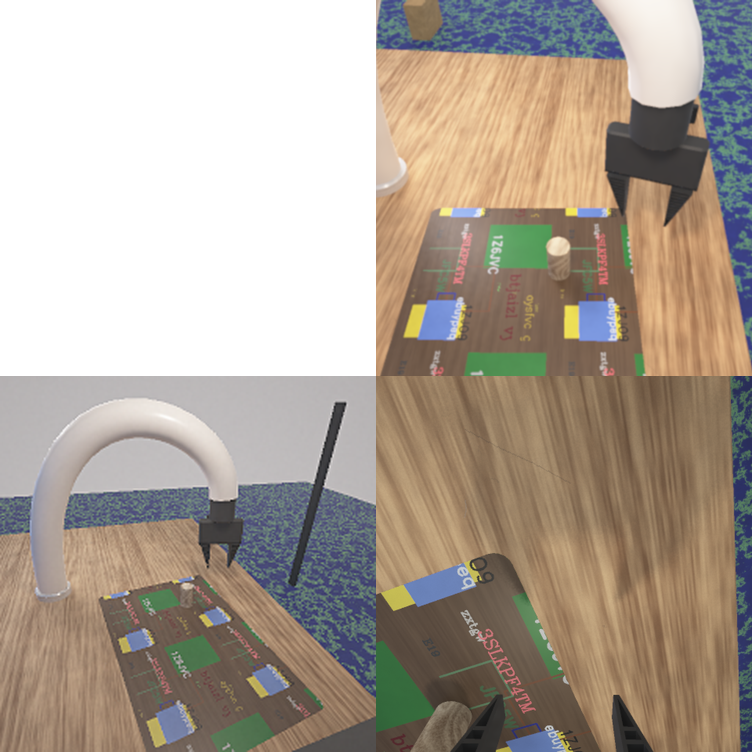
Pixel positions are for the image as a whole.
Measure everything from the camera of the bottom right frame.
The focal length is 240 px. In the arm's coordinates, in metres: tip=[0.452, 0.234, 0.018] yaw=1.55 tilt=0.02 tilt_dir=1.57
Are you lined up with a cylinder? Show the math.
Cylinder: pixel (444, 728)
Spot straight below the gripper: (563, 631)
Gap right in the picture ~ -0.092 m
Gap up in the picture ~ -0.068 m
Picture right, in the arm's axes = (cos(yaw), sin(yaw)) = (cos(1.55), sin(1.55)) = (0.021, 1.000)
Picture up, in the arm's axes = (-sin(yaw), cos(yaw)) = (-1.000, 0.021)
Move = gap right * picture right + gap up * picture up = -0.092 * (0.021, 1.000) + (-0.068) * (-1.000, 0.021) = (0.066, -0.093) m
Goal = tip + move = (0.452, 0.234) + (0.066, -0.093) = (0.518, 0.141) m
Distance to move = sqrt(0.066**2 + (-0.093)**2) = 0.114 m
Lined up (within 0.02 m)? 0.114 >= 0.02, so no
